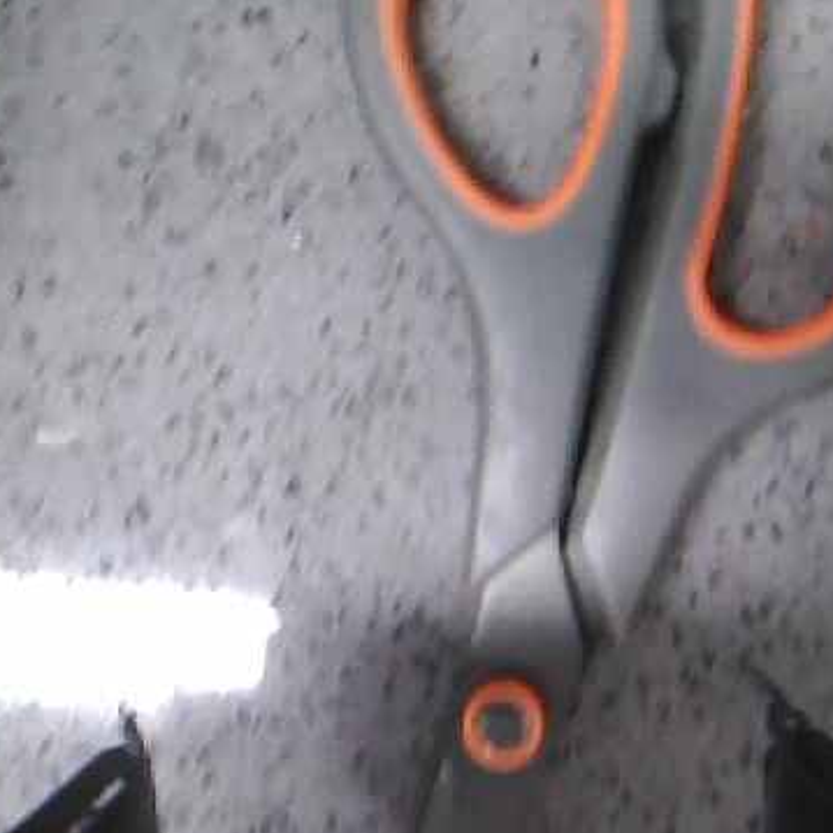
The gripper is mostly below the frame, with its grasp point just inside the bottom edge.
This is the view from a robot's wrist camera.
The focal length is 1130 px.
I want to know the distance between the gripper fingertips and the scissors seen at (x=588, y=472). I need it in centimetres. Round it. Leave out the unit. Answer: 5
